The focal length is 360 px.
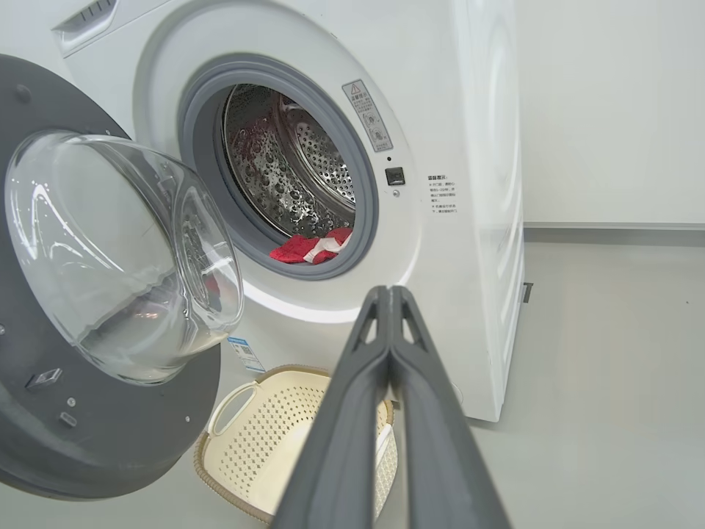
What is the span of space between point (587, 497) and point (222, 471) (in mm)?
551

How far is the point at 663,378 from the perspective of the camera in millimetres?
585

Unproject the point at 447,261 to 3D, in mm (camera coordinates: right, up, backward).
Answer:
(117, 4, -439)

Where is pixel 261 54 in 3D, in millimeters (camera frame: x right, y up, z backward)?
(-99, 227, -410)

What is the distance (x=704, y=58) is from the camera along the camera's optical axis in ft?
2.072

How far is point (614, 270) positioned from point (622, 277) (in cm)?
3.1

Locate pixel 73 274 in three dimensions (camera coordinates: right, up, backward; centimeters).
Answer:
(-22.1, -0.8, -29.3)

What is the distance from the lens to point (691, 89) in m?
0.666

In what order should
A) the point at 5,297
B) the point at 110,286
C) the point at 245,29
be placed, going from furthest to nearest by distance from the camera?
1. the point at 245,29
2. the point at 110,286
3. the point at 5,297

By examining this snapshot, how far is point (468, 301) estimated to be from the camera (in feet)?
1.500

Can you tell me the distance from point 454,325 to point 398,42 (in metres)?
0.337

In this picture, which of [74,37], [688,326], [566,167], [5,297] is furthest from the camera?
[566,167]

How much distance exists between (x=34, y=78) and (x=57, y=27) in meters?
0.257

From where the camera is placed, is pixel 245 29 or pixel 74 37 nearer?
pixel 245 29

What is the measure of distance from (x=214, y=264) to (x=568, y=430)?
601 mm

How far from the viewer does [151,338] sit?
0.349 m

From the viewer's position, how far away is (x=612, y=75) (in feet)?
2.346

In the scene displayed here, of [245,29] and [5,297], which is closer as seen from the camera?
[5,297]

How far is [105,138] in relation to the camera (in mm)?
360

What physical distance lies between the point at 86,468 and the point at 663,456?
71.6 centimetres

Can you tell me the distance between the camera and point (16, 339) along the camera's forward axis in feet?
0.801

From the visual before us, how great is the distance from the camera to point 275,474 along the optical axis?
618 millimetres

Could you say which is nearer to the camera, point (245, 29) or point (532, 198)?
point (245, 29)
